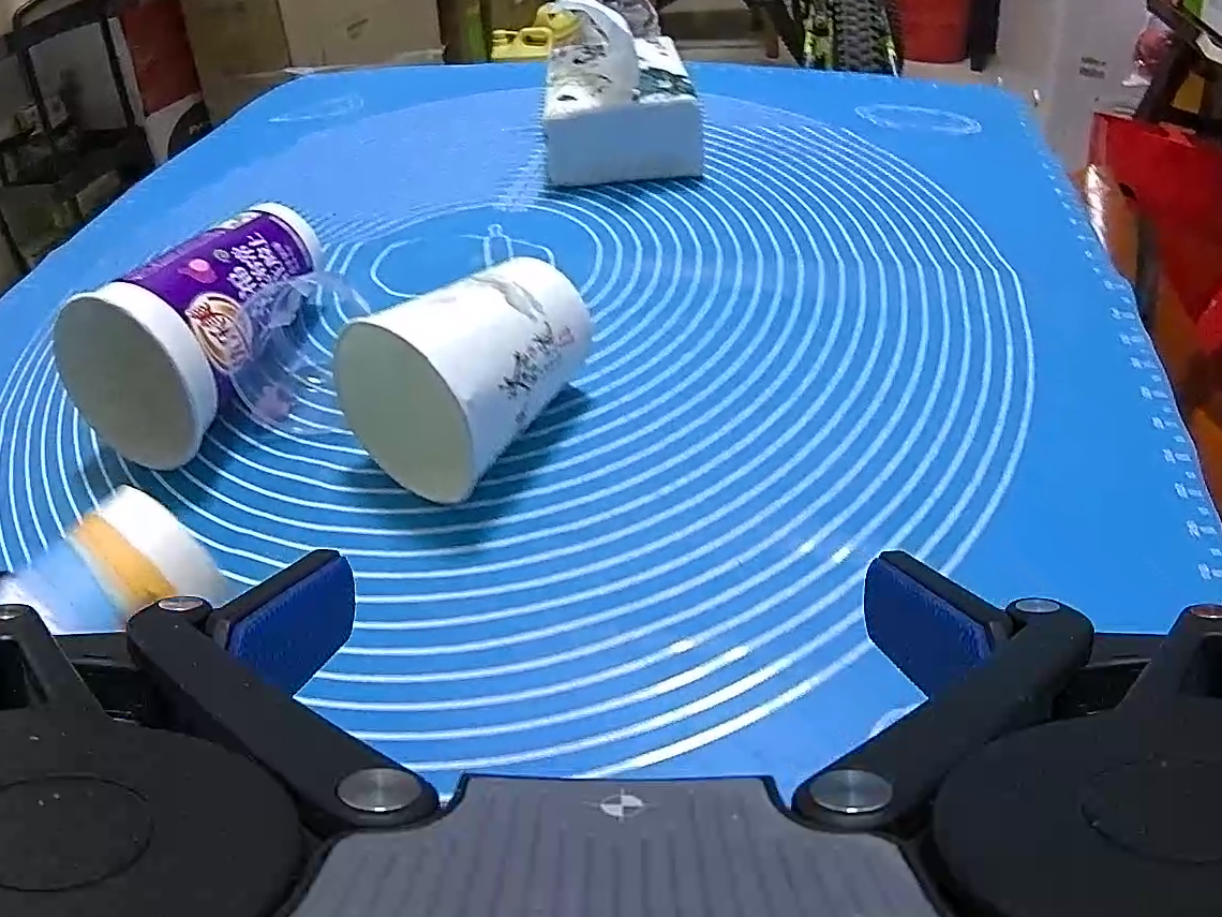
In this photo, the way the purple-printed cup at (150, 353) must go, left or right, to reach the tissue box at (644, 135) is right.
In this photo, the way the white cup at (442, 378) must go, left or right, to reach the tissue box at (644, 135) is right.
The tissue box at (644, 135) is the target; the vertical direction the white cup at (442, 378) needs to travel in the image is up.
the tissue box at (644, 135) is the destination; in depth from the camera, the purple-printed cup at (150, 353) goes farther
